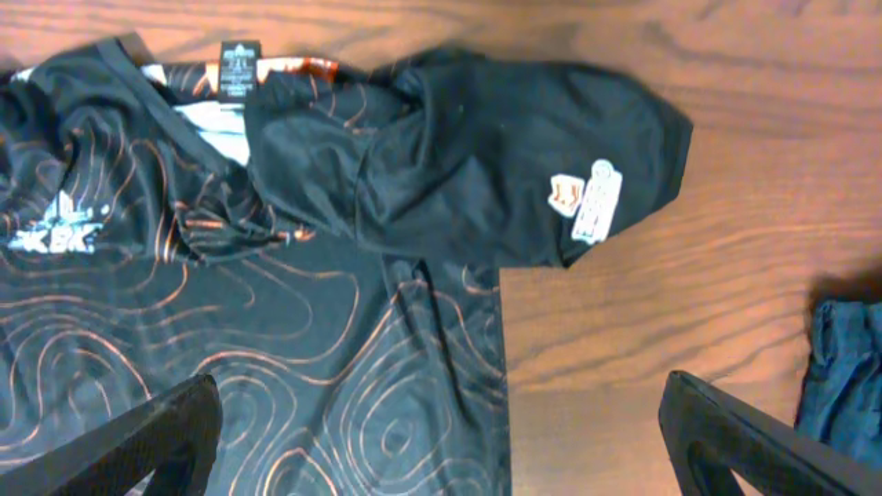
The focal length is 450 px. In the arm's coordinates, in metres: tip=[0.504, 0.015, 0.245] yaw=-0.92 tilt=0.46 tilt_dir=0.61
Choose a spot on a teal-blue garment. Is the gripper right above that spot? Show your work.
Teal-blue garment: at (837, 419)
Spot straight below the gripper: (432, 301)
Offset right in the picture ≈ 0.303 m
Offset up in the picture ≈ -0.085 m
Picture right, in the arm's axes = (cos(yaw), sin(yaw)) = (cos(-0.92), sin(-0.92)) = (0.606, -0.796)
Picture up, in the arm's axes = (-sin(yaw), cos(yaw)) = (0.796, 0.606)
Move = offset right × picture right + offset up × picture up = 0.303 × (0.606, -0.796) + (-0.085) × (0.796, 0.606) = (0.116, -0.293) m
New position = tip + move = (0.504, 0.015) + (0.116, -0.293) = (0.620, -0.278) m
Distance to move = √(0.116² + (-0.293)²) = 0.315 m
Lined up (within 0.02 m)? 0.315 ≥ 0.02, so no
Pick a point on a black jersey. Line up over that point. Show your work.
Black jersey: at (265, 243)
Spot straight below the gripper: (432, 301)
Offset right in the picture ≈ -0.130 m
Offset up in the picture ≈ 0.045 m
Picture right, in the arm's axes = (cos(yaw), sin(yaw)) = (cos(-0.92), sin(-0.92)) = (0.606, -0.796)
Picture up, in the arm's axes = (-sin(yaw), cos(yaw)) = (0.796, 0.606)
Move = offset right × picture right + offset up × picture up = -0.130 × (0.606, -0.796) + 0.045 × (0.796, 0.606) = (-0.043, 0.131) m
New position = tip + move = (0.504, 0.015) + (-0.043, 0.131) = (0.461, 0.146) m
Distance to move = √((-0.043)² + 0.131²) = 0.138 m
Already lined up (within 0.02 m)? 0.138 ≥ 0.02, so no
